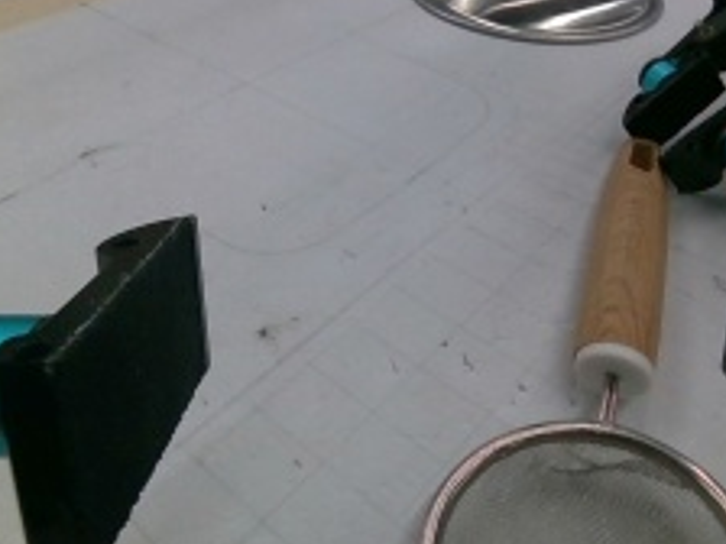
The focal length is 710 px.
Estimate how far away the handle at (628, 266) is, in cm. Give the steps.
True span ≈ 2.2 cm
Edge pixels: (590, 261), (664, 272)
Apparent span = sqrt((664 - 590)^2 + (272 - 261)^2) = 75 px
Distance = focal length * true span / apparent span = 710 * 2.2 / 75 = 20.8 cm
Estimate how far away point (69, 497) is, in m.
0.069
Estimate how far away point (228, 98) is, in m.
0.307
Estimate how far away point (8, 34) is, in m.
0.348
